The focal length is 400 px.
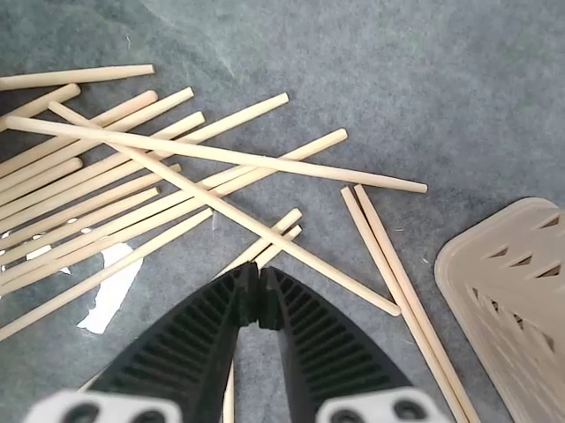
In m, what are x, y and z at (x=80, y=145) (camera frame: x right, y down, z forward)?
(-0.096, -0.030, 0.197)

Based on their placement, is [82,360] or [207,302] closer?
[207,302]

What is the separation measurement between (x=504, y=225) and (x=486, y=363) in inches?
2.97

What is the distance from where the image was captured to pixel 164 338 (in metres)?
0.094

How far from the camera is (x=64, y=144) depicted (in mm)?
196

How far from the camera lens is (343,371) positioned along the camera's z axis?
8.6 cm

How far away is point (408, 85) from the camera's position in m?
0.203

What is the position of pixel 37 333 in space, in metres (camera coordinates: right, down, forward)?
(-0.124, 0.065, 0.208)

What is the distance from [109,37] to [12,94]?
55 millimetres

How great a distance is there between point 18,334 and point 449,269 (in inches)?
8.78

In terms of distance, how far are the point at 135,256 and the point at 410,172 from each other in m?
0.148

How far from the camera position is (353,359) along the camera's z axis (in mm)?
90

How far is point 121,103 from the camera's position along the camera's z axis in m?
0.197

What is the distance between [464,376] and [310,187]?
5.34 inches

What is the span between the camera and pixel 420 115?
8.07 inches

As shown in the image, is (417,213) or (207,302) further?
(417,213)

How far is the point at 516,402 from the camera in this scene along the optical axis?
0.202 metres

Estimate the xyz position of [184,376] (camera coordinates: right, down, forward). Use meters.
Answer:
(-0.019, 0.035, 0.084)

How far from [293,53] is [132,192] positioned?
0.347ft

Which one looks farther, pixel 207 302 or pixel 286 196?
pixel 286 196

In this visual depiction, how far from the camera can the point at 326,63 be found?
7.87 inches
